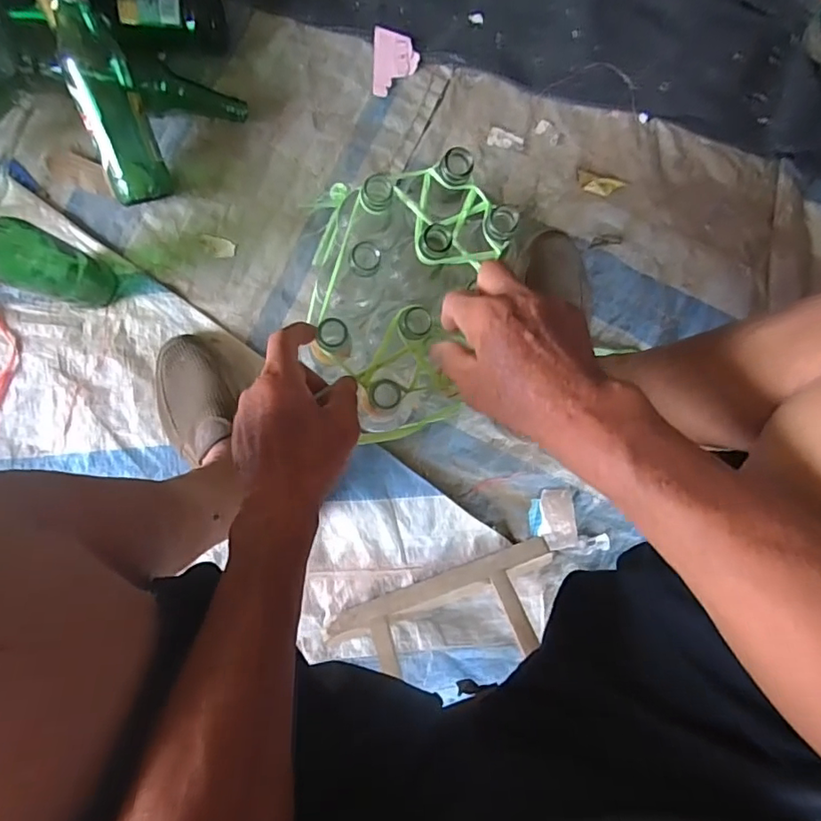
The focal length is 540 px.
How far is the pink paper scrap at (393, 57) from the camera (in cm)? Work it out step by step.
Edge pixels: (385, 28), (383, 98)
Physical size ≈ 9.1 cm
Size in pixels = √((385 - 383)² + (98 - 28)²) = 70 px
Distance from the camera = focal length × physical size / size in pixels = 540 × 9.1 / 70 = 70.2 cm
